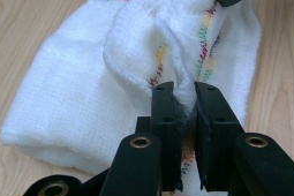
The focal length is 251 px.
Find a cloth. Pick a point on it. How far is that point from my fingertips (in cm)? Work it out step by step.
Where the fingertips would meet: pixel (190, 125), depth ≈ 11.2 cm
Cloth: pixel (97, 82), depth ≈ 12.7 cm
Forward = object depth − fingertip depth = 12.7 − 11.2 = 1.5 cm
Right of the fingertips ≈ -4.6 cm
Down from the fingertips ≈ -2.1 cm
Straight-line distance = √(forward² + right² + down²) = √(1.5² + (-4.6)² + (-2.1)²) = 5.3 cm
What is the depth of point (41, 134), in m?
0.119
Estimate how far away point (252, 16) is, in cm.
17.2
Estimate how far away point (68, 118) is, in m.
0.120
